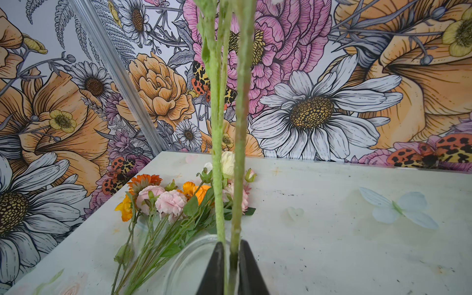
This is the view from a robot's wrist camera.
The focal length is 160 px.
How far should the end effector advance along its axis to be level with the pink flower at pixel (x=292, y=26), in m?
About 0.362 metres along the axis.
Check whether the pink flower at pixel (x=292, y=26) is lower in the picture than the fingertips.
No.
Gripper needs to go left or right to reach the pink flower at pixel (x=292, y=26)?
Right, no doubt.
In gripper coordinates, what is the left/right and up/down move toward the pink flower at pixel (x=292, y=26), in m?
It's 0.134 metres to the right and 0.160 metres up.
